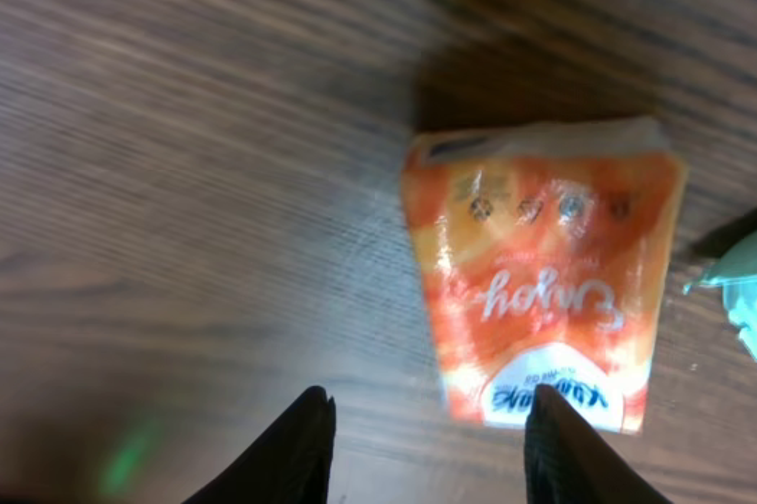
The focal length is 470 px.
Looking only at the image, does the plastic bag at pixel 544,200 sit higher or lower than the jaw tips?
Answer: higher
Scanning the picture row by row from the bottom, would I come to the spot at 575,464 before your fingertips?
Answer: yes
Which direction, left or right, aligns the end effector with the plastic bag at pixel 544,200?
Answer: right
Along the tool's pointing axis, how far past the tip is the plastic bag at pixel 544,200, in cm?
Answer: 1.1
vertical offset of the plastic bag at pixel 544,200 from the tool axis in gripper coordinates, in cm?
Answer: 4.1 up
